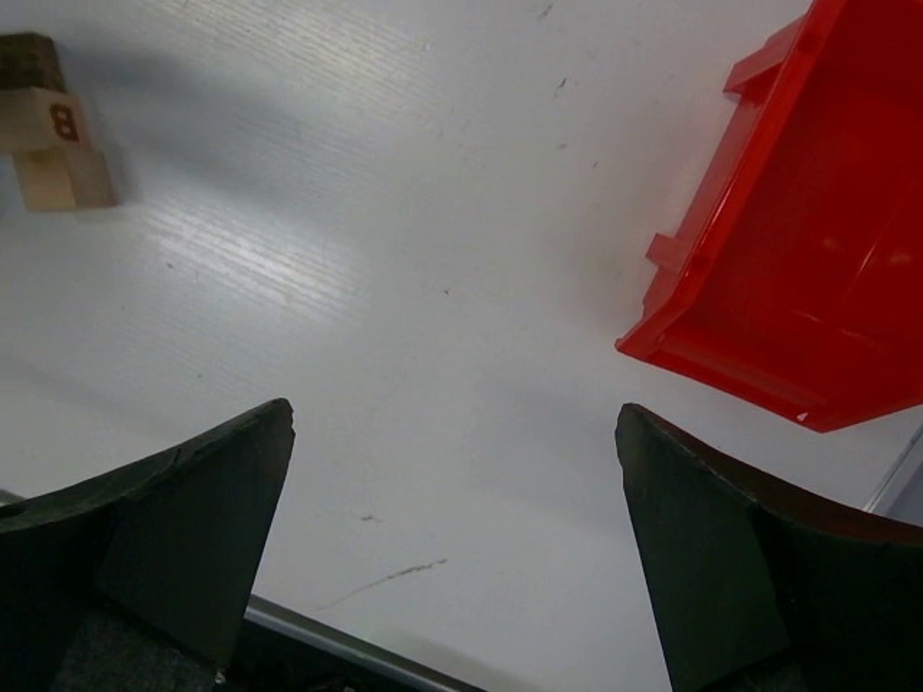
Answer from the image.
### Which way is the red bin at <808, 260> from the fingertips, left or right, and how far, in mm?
184 to the right

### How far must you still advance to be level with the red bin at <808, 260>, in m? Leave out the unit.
0.147

